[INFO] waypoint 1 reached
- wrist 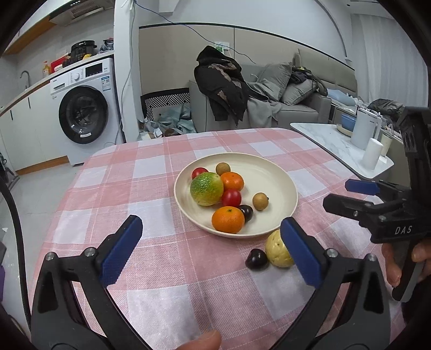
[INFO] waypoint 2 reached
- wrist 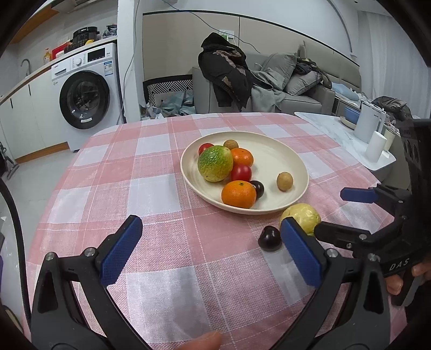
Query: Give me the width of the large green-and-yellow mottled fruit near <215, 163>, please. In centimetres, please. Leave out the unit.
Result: 4.8
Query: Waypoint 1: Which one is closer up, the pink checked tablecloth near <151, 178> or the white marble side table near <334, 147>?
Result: pink checked tablecloth
